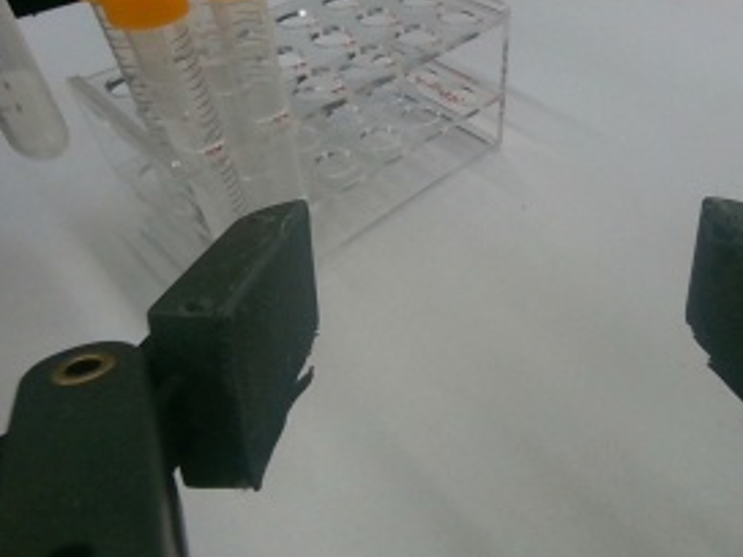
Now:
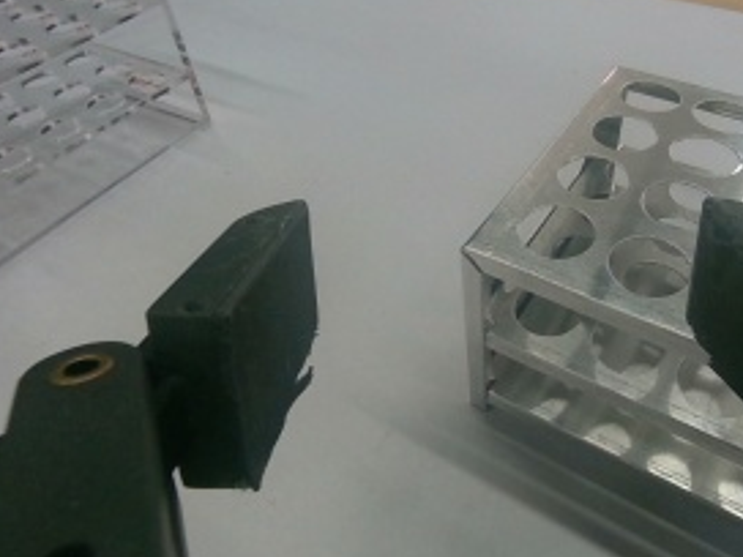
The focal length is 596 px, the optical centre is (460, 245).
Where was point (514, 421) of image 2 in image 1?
out of view
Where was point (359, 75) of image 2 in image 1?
[652, 117]
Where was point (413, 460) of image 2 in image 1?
out of view
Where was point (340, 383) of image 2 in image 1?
[681, 506]
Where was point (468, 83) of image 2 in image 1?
out of view
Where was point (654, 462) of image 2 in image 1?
out of view
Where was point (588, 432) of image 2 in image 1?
out of view
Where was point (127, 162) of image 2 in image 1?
[420, 176]
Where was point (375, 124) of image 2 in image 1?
[679, 181]
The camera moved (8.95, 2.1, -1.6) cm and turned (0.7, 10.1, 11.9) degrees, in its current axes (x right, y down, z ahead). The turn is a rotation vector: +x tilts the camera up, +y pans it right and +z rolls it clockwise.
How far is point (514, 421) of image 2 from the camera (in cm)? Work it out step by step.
Match in image 1: out of view, so can't triangulate
Depth ≈ 18.8 cm
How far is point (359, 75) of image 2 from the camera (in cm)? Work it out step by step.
Match in image 1: (652, 117)
Lens distortion: small
Corrected for the turn = (652, 117) rotated by (-0.7, -10.1, -11.9) degrees = (513, 104)
Disparity in x = 513 - 359 = 154 px
Pixels from centre = 513 - 460 = 53 px
Depth = (focal length · move right - pixels from centre · move ahead) / disparity = (596 · 8.95 - 53 · (-1.6)) / 154 = (5334.2 - (-84.8)) / 154 = 5419 / 154 = 35.2 cm
